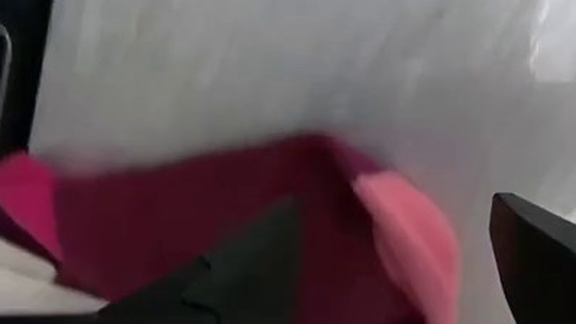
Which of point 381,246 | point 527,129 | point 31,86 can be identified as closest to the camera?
point 527,129

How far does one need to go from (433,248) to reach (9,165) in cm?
13.9

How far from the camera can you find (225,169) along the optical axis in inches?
5.85

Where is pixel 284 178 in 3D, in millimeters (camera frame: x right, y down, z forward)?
(-1, 5, 143)

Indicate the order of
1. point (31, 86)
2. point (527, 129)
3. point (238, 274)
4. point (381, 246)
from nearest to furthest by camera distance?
point (238, 274) < point (527, 129) < point (381, 246) < point (31, 86)

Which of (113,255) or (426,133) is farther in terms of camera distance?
(113,255)

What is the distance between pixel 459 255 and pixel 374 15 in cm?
7.4

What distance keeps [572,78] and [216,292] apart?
0.097m

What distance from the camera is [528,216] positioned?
85 millimetres

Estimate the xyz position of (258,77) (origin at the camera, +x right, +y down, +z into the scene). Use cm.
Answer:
(-0.8, -2.4, 13.6)

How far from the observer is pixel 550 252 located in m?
0.074

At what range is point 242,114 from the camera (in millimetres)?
142

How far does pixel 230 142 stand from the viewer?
0.147 metres

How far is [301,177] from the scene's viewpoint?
14.1 centimetres

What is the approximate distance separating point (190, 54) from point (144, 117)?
2.7cm

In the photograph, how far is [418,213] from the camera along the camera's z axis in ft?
0.430

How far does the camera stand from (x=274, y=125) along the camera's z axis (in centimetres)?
14.1

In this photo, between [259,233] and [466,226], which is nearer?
[259,233]

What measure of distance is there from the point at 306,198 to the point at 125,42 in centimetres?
7.1

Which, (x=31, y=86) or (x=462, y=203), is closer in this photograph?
(x=462, y=203)

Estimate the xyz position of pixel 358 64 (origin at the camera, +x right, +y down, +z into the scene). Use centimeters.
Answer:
(1.9, -2.7, 12.5)

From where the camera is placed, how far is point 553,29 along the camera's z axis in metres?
0.105

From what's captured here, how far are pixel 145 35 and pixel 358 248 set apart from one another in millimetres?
89
